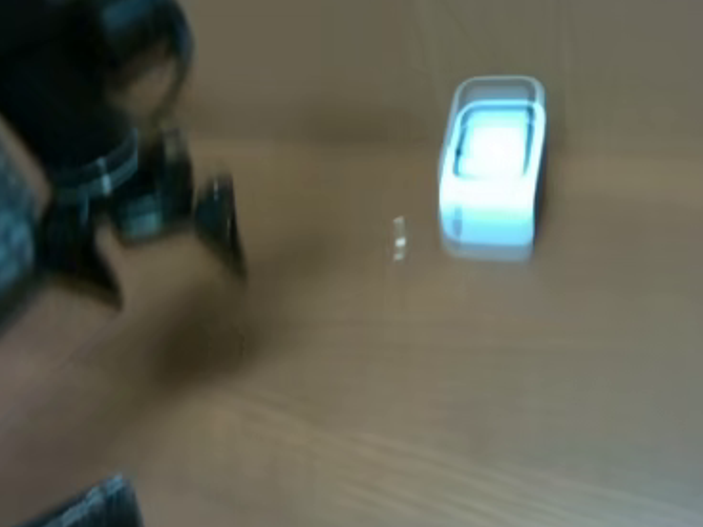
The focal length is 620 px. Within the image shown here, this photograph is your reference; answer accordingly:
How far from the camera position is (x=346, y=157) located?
0.771m

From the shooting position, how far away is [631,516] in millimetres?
369

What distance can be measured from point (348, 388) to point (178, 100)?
1.866 feet

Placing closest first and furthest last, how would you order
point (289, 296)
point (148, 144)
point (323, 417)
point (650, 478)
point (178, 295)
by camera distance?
point (650, 478)
point (148, 144)
point (323, 417)
point (289, 296)
point (178, 295)

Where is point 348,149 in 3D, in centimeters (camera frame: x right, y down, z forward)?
(-0.1, -14.1, 78.6)

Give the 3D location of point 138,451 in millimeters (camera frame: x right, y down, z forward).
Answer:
(-172, 154, 527)

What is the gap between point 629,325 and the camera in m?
0.473

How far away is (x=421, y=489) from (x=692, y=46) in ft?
1.486

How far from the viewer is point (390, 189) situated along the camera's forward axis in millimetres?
700

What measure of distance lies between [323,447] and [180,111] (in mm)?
616

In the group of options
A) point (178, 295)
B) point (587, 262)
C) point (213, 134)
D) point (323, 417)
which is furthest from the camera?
point (213, 134)

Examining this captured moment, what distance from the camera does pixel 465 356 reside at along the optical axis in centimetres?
50.1

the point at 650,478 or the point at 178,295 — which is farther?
the point at 178,295

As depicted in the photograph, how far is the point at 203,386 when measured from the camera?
0.560m

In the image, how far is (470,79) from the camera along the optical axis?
0.662 m

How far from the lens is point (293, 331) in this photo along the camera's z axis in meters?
0.578

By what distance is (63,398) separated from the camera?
59.8 centimetres

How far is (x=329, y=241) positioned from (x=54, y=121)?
1.022 ft

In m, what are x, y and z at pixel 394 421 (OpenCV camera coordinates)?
(0.034, 0.122, 0.475)

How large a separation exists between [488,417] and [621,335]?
0.128m

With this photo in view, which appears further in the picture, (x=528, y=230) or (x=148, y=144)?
(x=528, y=230)

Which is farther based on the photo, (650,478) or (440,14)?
(440,14)

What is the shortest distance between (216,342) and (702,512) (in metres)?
0.426
